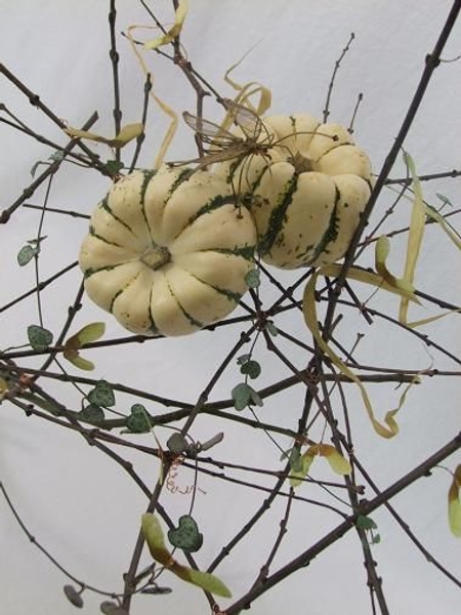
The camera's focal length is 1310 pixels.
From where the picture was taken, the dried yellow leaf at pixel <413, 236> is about 23.5 in away.
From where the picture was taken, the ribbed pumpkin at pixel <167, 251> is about 23.6 in away.
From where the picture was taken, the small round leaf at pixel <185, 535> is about 23.3 in away.
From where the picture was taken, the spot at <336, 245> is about 24.2 in away.
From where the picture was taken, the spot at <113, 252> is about 23.8 in away.
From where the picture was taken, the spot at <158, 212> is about 23.3 in away.
